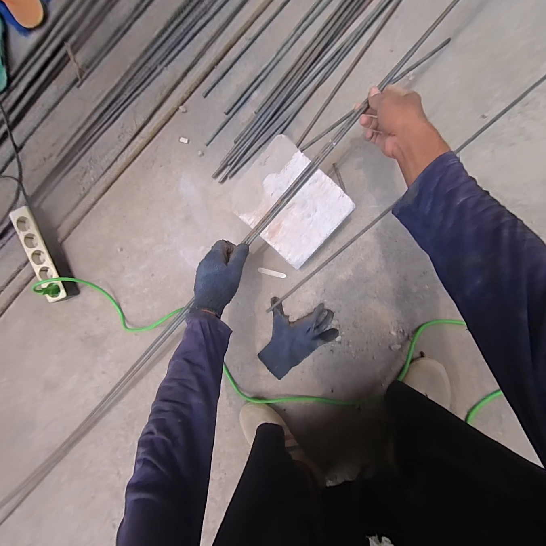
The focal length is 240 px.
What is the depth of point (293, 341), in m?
0.507
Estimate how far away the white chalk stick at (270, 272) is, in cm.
54.3
